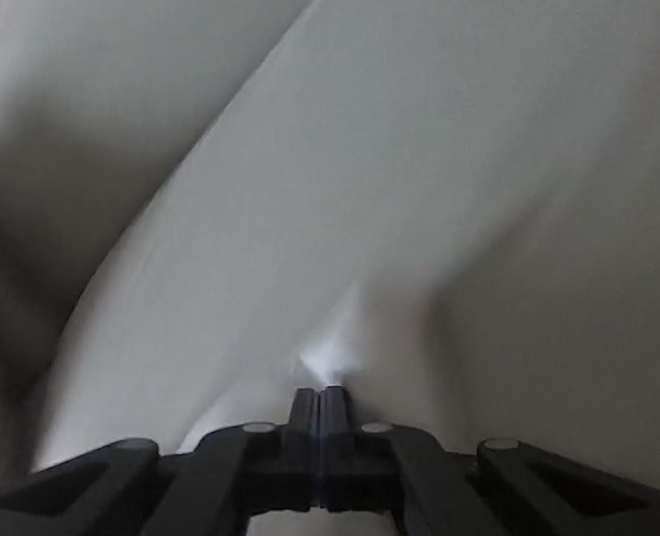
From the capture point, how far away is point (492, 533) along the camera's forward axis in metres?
0.063

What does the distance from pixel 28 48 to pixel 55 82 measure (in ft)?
0.153

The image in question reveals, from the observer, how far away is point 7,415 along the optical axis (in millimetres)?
621

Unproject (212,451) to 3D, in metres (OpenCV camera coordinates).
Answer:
(-0.019, 0.029, 0.087)

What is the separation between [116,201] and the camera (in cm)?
55.4

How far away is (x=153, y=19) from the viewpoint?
0.404 meters

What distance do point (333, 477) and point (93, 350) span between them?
36.6 cm

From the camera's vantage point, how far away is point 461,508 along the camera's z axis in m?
0.069

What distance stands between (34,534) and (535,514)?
0.064m

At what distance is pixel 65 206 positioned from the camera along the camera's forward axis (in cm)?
58.8

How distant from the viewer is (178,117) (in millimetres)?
458

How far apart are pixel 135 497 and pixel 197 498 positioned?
0.043ft

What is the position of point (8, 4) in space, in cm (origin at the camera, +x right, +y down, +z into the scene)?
(-30.6, -25.0, 44.3)

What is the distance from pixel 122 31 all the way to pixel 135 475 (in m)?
0.432

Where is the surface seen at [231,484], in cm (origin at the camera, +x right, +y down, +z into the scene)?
(-1.4, 3.1, 7.8)

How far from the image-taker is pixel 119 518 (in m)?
0.071

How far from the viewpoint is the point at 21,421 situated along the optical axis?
636mm
